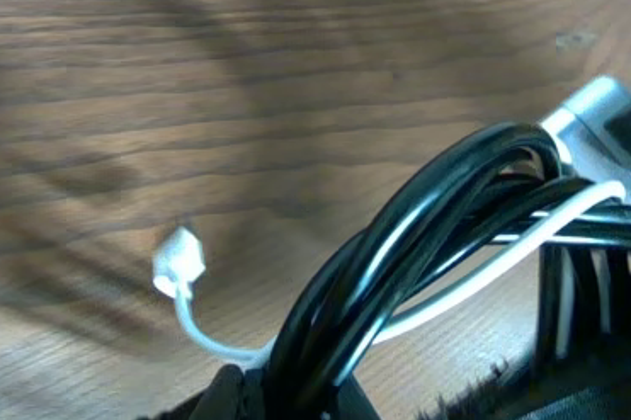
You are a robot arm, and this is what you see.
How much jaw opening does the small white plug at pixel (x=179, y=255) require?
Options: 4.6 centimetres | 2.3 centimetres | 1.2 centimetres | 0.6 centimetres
2.3 centimetres
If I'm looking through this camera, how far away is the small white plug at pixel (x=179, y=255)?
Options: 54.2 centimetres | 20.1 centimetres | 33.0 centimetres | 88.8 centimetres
20.1 centimetres
